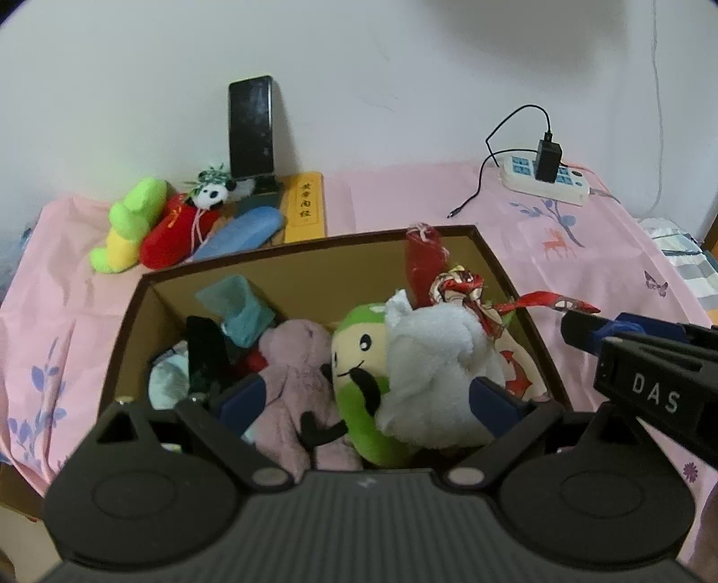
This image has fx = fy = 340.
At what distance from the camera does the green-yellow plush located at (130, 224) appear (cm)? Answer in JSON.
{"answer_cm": 38.8}
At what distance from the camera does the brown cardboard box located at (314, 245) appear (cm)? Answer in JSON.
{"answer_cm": 28.2}
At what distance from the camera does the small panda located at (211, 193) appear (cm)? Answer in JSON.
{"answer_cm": 44.8}
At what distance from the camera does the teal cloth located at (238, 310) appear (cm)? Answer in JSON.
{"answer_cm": 28.6}
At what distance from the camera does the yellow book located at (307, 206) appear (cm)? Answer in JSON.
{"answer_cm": 49.3}
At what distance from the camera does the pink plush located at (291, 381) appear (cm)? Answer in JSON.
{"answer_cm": 25.7}
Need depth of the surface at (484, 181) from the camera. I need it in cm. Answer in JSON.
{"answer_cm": 55.2}
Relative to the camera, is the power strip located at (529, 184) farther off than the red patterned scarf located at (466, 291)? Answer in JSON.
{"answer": true}
